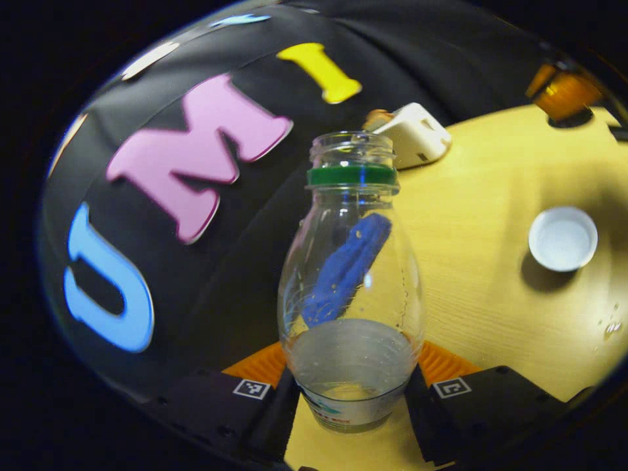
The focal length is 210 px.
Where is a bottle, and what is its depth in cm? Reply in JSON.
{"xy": [350, 321], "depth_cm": 7.1}
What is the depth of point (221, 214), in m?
0.379
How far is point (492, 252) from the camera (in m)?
0.241
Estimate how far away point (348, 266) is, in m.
0.071
